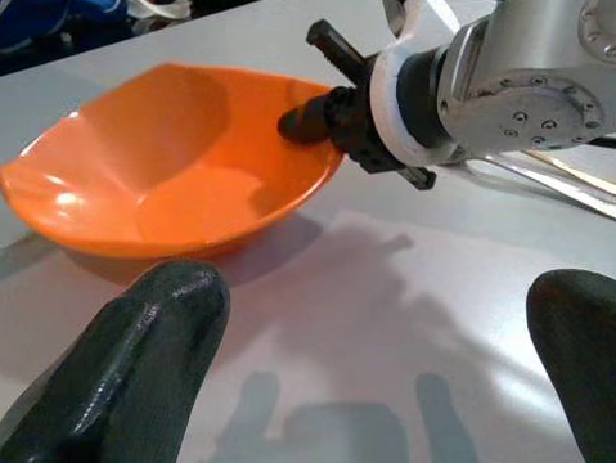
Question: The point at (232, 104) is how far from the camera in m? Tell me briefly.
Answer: The point at (232, 104) sits about 0.361 m away.

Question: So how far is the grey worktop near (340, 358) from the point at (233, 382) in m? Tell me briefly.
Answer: Approximately 0.048 m.

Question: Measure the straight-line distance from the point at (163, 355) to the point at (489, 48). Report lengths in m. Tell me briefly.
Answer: They're about 0.183 m apart.

